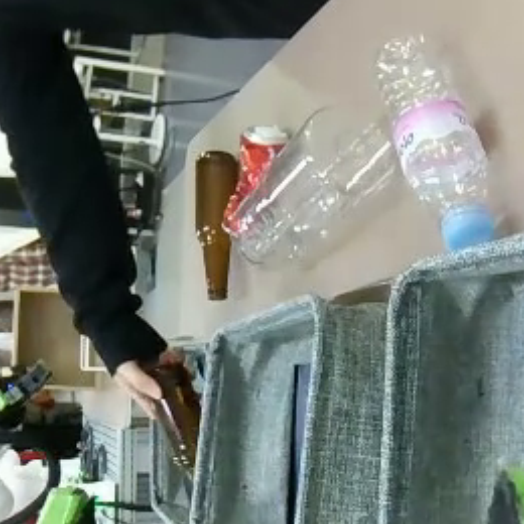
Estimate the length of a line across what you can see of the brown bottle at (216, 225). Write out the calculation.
True span ≈ 19.3 cm
Edge pixels: (216, 152), (216, 299)
Span in pixels = 299 - 152 = 147 px
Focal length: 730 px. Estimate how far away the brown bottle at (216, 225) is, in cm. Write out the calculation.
Distance = focal length * true span / span in pixels = 730 * 19.3 / 147 = 95.8 cm
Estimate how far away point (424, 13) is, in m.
0.543
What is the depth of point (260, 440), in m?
0.736
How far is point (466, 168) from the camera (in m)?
0.450
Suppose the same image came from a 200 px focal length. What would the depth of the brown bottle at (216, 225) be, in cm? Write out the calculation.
Distance = focal length * true span / span in pixels = 200 * 19.3 / 147 = 26.3 cm
